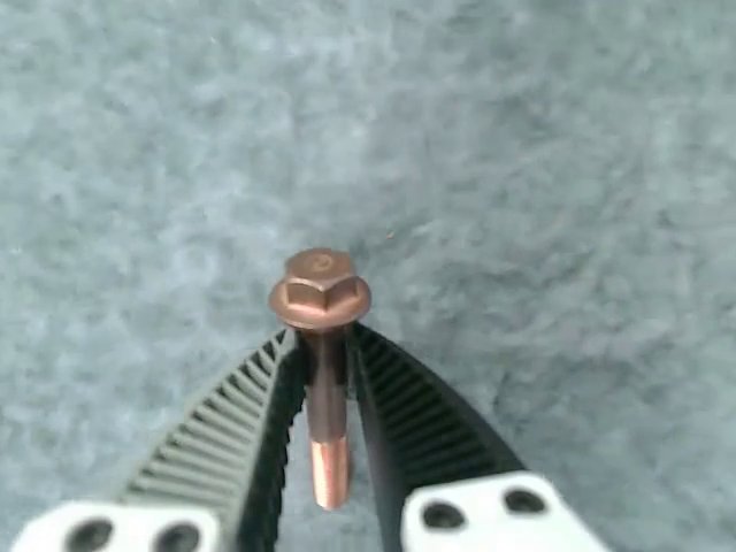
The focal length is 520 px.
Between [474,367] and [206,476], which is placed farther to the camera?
[474,367]

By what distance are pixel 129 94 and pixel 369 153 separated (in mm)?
64

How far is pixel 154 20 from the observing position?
0.445 ft

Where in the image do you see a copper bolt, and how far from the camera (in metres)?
(319, 288), 0.106 metres

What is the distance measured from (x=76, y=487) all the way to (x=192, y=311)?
0.057 metres

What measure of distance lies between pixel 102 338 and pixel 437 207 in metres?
0.095

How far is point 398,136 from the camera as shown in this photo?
0.140 m

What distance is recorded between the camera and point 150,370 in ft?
0.455

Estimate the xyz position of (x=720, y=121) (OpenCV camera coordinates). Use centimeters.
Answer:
(10.2, -4.3, 14.6)

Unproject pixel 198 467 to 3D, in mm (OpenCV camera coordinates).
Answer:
(-26, 32, 87)

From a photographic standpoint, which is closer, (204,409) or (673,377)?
(204,409)

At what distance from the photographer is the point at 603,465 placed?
14.8 cm

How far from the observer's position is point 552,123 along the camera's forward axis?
0.142m

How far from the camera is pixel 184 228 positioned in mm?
138

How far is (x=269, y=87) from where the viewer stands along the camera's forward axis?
0.450ft

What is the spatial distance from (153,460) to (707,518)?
156 millimetres

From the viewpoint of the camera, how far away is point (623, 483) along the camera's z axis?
0.488 feet

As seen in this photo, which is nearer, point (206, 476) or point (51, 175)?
point (206, 476)
